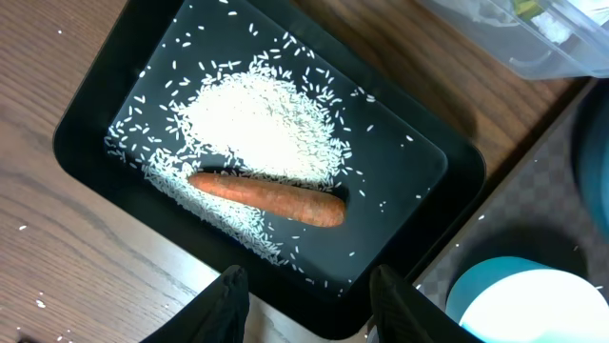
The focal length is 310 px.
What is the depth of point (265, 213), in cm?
26.5
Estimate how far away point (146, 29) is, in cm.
22.2
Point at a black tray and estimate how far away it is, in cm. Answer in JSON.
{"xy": [333, 314], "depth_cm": 26.9}
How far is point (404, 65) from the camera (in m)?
0.24
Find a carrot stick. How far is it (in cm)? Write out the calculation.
Pixel: (314, 208)
Opposite edges: (190, 176), (344, 215)
Apparent size = √((344 - 190)² + (215 - 176)²) = 159 px
True size ≈ 12.7 cm
Distance = focal length × true size / apparent size = 310 × 12.7 / 159 = 24.8 cm
